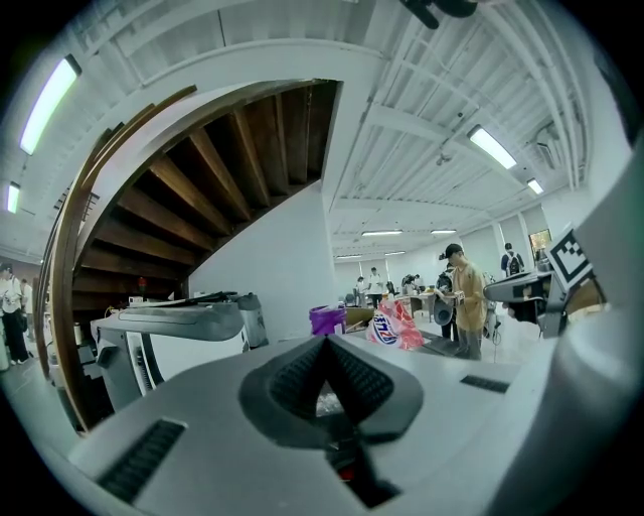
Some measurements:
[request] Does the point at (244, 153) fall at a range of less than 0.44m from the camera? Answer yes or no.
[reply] No.
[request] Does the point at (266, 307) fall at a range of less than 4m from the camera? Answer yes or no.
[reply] Yes.
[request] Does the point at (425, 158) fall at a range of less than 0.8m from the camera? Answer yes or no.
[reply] No.
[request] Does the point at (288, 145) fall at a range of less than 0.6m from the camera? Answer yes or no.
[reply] No.
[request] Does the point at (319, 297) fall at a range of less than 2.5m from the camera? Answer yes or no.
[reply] Yes.
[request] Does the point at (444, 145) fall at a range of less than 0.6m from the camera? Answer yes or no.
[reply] No.
